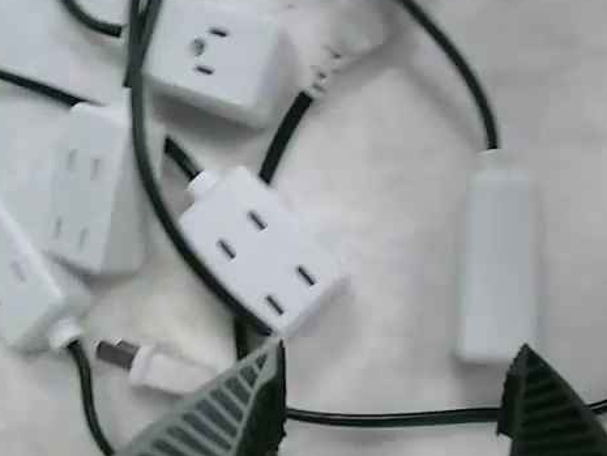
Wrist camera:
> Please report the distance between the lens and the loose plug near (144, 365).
Somewhere near 18.1 cm.
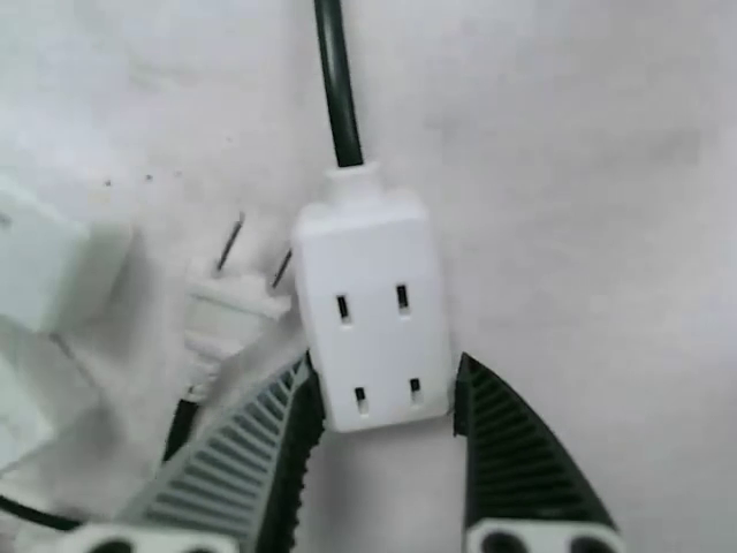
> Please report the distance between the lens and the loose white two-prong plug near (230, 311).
Somewhere near 12.1 cm.
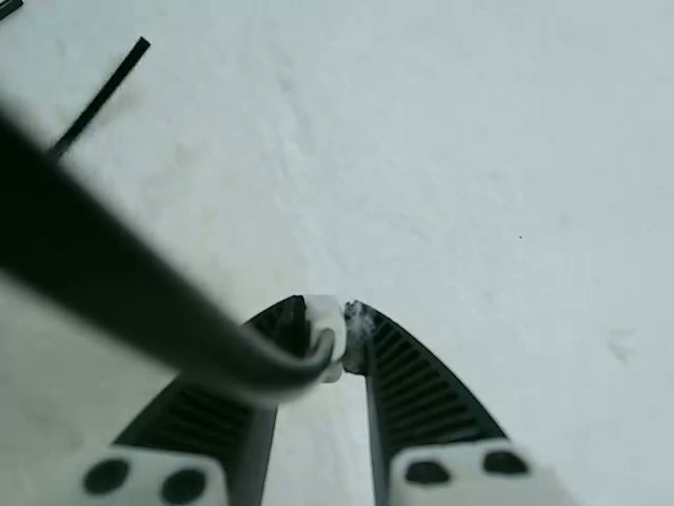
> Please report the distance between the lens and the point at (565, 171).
Somewhere near 22.2 cm.
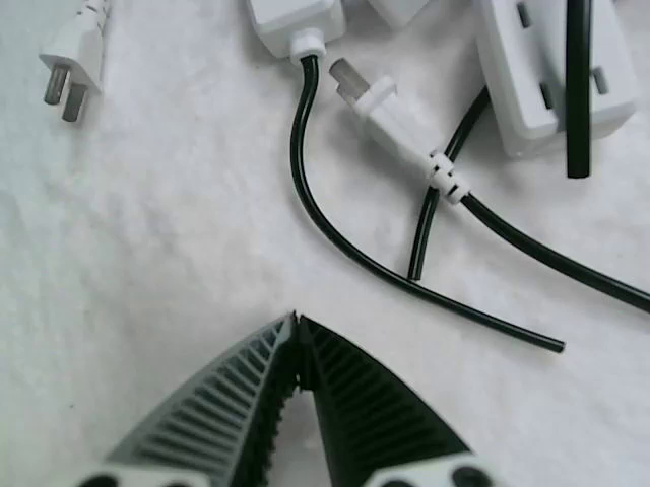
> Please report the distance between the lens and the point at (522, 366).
Somewhere near 11.8 cm.
